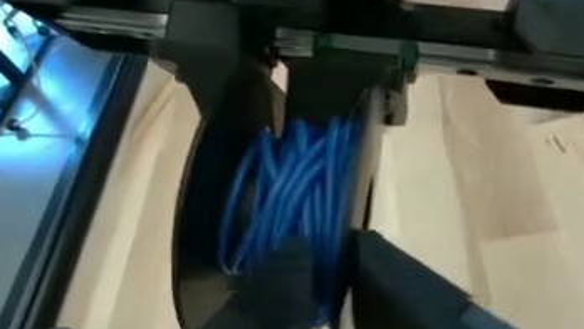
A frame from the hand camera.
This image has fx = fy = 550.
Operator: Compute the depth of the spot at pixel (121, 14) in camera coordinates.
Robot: About 16.5 cm.
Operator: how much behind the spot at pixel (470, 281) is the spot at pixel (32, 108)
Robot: That's about 241.0 cm.
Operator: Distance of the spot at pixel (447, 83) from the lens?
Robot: Looks like 42.2 cm.
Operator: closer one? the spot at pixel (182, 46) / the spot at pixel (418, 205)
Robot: the spot at pixel (182, 46)
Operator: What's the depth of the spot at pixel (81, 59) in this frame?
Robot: The depth is 286.7 cm.
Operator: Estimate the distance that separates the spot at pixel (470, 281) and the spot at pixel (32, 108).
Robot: Somewhere around 282.2 cm.
